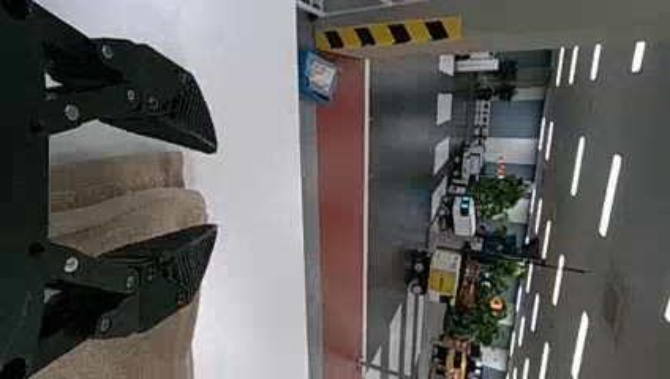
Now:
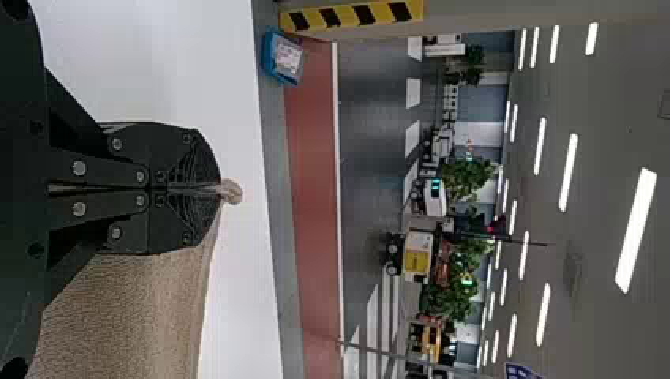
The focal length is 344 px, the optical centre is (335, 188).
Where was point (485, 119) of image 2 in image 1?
[518, 135]
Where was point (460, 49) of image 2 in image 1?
[493, 64]
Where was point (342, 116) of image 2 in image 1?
[372, 132]
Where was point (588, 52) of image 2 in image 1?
[634, 71]
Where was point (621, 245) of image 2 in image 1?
out of view
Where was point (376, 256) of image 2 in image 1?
[402, 273]
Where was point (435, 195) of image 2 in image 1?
[464, 212]
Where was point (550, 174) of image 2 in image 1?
[589, 196]
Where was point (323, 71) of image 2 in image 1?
[355, 88]
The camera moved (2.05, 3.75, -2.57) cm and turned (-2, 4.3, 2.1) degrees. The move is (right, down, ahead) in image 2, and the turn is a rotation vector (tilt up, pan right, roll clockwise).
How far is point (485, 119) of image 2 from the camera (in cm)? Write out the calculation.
Match in image 1: (518, 135)
Lens distortion: small
Corrected for the turn = (518, 135) rotated by (2, -4.3, -2.1) degrees = (485, 119)
Parallax in x = 485 - 485 = 0 px, too small to triangulate
Depth ~ 1369.0 cm
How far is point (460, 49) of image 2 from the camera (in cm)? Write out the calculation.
Match in image 1: (493, 64)
Lens distortion: small
Corrected for the turn = (493, 64) rotated by (2, -4.3, -2.1) degrees = (460, 49)
Parallax in x = 460 - 460 = 0 px, too small to triangulate
Depth ~ 814.8 cm
